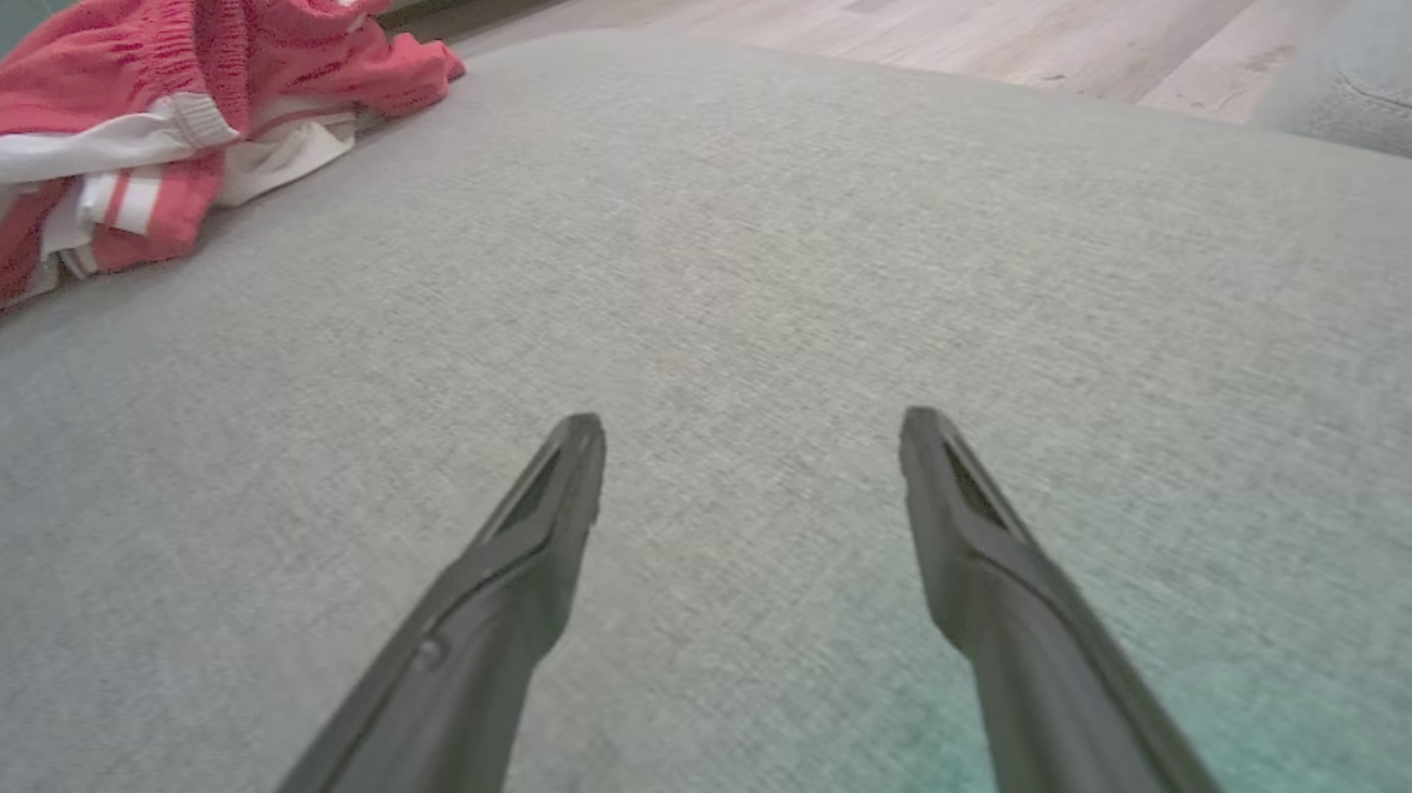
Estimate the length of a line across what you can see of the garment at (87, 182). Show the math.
Physical size: about 8.5 cm
Opposite edges: (10, 55), (136, 263)
Apparent size = sqrt((136 - 10)^2 + (263 - 55)^2) = 243 px
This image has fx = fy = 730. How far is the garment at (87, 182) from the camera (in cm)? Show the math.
Distance = focal length * physical size / apparent size = 730 * 8.5 / 243 = 25.5 cm
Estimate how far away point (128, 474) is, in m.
0.185
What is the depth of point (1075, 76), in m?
1.188
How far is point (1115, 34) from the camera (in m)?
1.307
